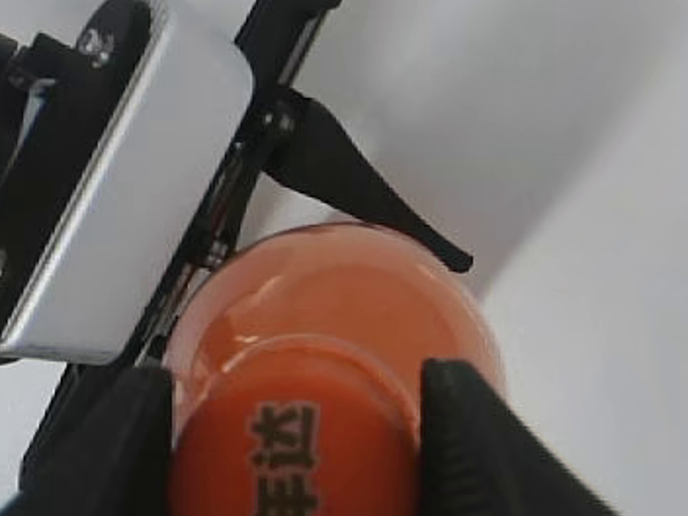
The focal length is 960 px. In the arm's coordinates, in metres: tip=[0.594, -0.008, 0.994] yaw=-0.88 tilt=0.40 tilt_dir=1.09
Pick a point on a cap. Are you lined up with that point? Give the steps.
Cap: pixel (296, 491)
Spot straight below the gripper: (299, 441)
Error right in the picture ≈ 0.001 m
Error up in the picture ≈ -0.002 m
Picture right, in the arm's axes = (cos(yaw), sin(yaw)) = (cos(-0.88), sin(-0.88)) = (0.637, -0.771)
Picture up, in the arm's axes = (-sin(yaw), cos(yaw)) = (0.771, 0.637)
Move = error right * picture right + error up * picture up = 0.001 * (0.637, -0.771) + (-0.002) * (0.771, 0.637) = (-0.001, -0.002) m
Target = tip + move = (0.594, -0.008) + (-0.001, -0.002) = (0.593, -0.010) m
Length of the move = sqrt((-0.001)^2 + (-0.002)^2) = 0.002 m
Lined up (within 0.02 m)? 0.002 < 0.02, so yes
